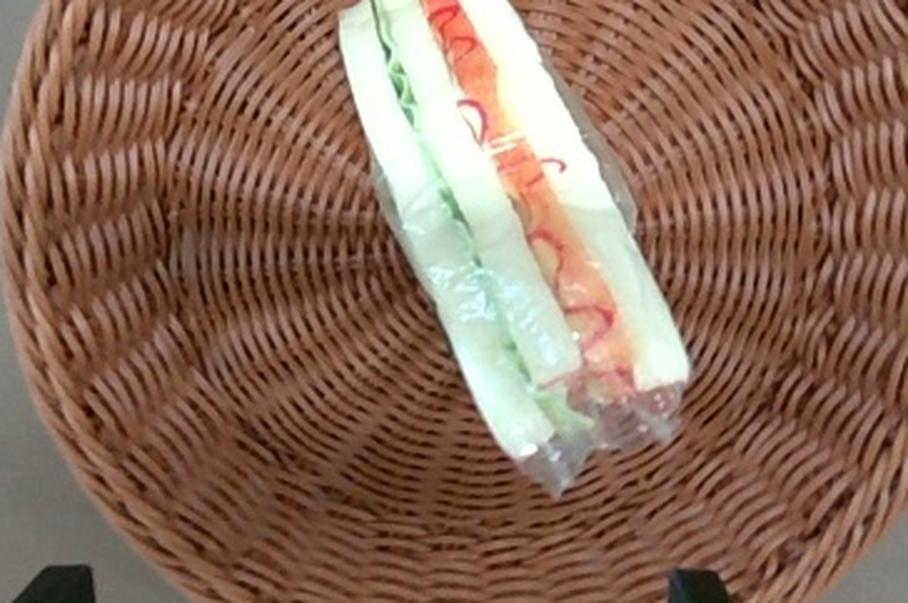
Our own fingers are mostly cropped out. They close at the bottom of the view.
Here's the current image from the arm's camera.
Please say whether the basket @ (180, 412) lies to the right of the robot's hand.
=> No
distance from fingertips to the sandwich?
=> About 3.5 in
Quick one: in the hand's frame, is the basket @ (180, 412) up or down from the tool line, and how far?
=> Down: 0.8 in
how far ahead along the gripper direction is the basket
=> About 6.3 in
